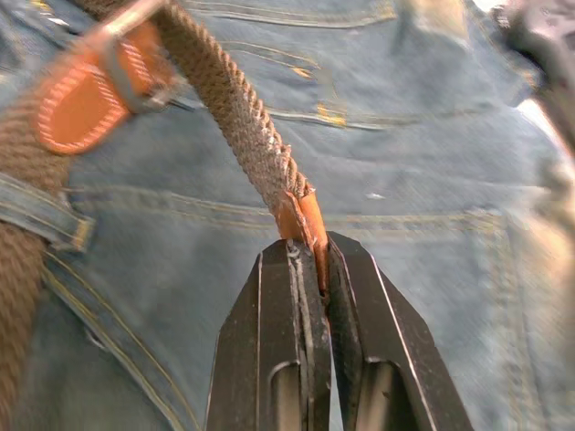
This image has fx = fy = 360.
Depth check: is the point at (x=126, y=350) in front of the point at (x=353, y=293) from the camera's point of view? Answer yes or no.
no
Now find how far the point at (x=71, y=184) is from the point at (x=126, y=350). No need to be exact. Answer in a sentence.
As the crow flies, the point at (x=126, y=350) to the point at (x=71, y=184) is 0.07 meters.
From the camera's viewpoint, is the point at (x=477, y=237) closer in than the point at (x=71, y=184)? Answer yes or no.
no
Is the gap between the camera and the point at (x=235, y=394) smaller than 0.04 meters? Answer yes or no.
no
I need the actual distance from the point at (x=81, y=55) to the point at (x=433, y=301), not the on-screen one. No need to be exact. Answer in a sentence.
A straight line from the point at (x=81, y=55) to the point at (x=433, y=301) would be 0.19 meters long.
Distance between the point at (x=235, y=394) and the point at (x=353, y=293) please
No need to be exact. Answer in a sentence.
The Euclidean distance from the point at (x=235, y=394) to the point at (x=353, y=293) measures 0.03 meters.
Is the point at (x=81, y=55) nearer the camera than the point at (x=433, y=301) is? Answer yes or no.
yes
